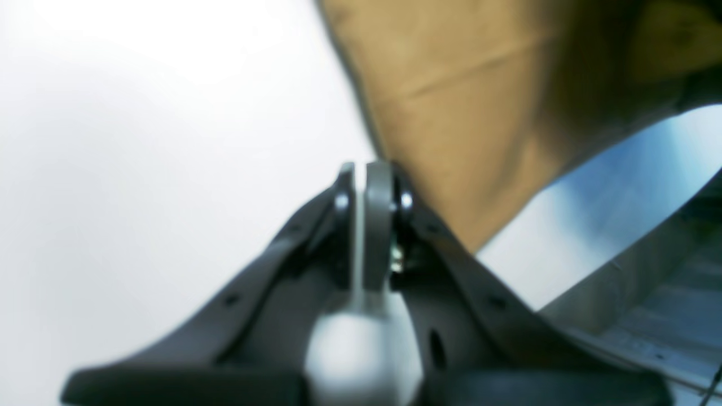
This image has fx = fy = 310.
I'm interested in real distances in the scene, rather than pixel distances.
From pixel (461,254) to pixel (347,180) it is 43 millimeters.
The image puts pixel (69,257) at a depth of 97 millimeters.
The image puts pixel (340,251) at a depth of 99 millimeters.
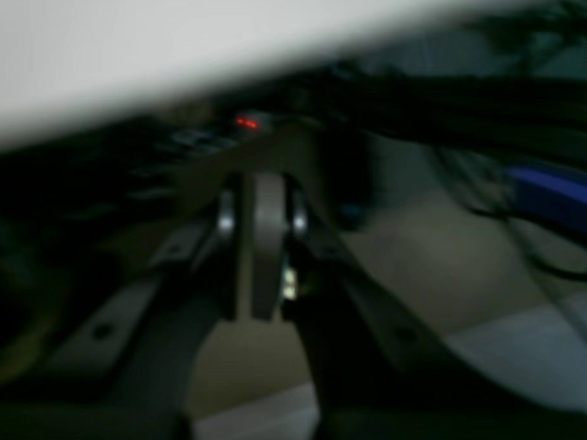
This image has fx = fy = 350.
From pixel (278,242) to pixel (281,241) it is 1 millimeter.
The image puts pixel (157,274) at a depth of 74 millimeters.
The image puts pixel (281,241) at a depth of 95 millimeters.
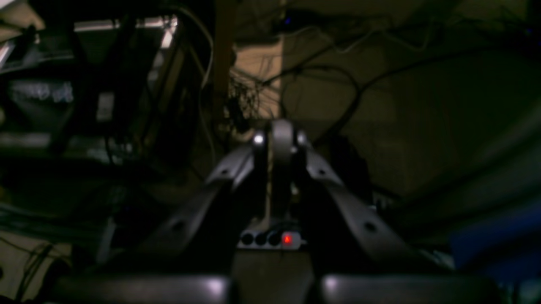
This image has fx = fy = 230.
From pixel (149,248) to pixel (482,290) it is 68 millimeters.
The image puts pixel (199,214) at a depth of 66 millimeters.
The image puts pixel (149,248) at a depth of 54 millimeters.
